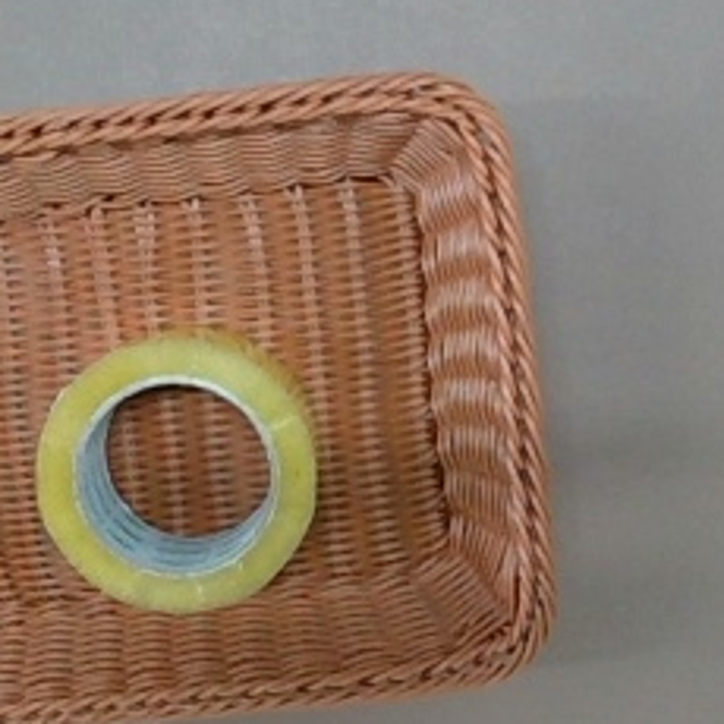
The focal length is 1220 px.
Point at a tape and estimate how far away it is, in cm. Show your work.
Location: (61, 486)
Edge pixels: (36, 485), (315, 462)
Size in pixels = sqrt((315 - 36)^2 + (485 - 462)^2) = 280 px
Real size ≈ 11.0 cm
Distance = focal length * real size / size in pixels = 1220 * 11.0 / 280 = 47.9 cm
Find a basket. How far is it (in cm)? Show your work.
Location: (96, 130)
Edge pixels: (59, 113), (127, 720)
Size in pixels = sqrt((127 - 59)^2 + (720 - 113)^2) = 611 px
Real size ≈ 23.9 cm
Distance = focal length * real size / size in pixels = 1220 * 23.9 / 611 = 47.7 cm
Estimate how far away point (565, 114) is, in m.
0.517
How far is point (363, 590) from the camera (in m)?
0.533
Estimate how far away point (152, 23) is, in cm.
51.1
